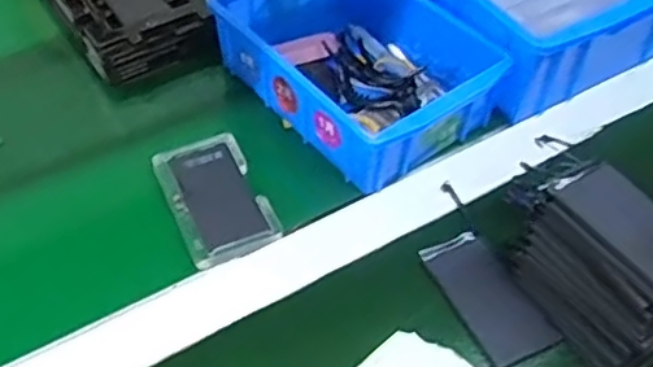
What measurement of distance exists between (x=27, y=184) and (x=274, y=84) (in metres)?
0.207

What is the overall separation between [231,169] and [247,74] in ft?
0.294

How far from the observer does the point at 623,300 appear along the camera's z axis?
416 millimetres

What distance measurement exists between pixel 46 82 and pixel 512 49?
0.354 meters

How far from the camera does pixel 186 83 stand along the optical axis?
2.033ft

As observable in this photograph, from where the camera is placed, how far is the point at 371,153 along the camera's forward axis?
0.495m

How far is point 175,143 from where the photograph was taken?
60.2cm

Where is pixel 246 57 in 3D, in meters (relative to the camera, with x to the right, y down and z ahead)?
(-0.061, -0.096, 0.579)

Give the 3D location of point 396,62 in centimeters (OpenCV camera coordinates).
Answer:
(5.6, -9.6, 61.1)

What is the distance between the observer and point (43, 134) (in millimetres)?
585

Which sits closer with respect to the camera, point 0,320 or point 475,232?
point 475,232

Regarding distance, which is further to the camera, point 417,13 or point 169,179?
point 417,13

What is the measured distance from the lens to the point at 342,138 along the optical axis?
1.677 ft

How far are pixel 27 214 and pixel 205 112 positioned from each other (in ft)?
0.522

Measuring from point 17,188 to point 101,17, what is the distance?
0.498ft

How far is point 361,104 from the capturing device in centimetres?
57.0

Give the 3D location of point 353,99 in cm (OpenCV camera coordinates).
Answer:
(2.1, -6.4, 58.3)

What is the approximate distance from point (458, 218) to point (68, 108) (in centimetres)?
30.9

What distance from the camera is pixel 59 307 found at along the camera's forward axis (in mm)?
585

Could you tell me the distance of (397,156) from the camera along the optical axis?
516mm

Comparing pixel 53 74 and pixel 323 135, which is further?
pixel 53 74
